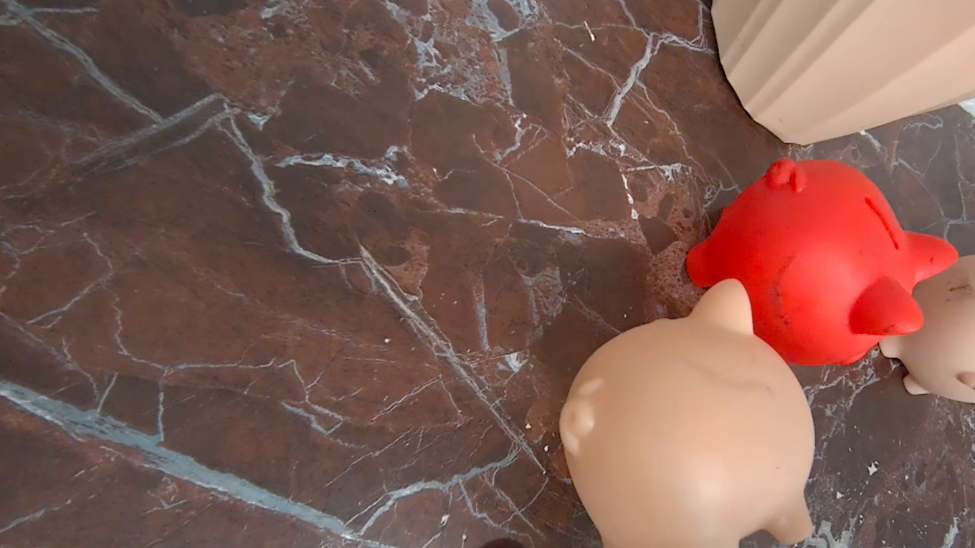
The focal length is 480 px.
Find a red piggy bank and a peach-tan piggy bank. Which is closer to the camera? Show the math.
Red piggy bank: at (813, 243), depth ≈ 25.4 cm
Peach-tan piggy bank: at (688, 436), depth ≈ 18.8 cm
Depths: 18.8 < 25.4
Closer: peach-tan piggy bank
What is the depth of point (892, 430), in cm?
41.9
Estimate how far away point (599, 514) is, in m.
0.21
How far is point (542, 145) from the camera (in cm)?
28.0
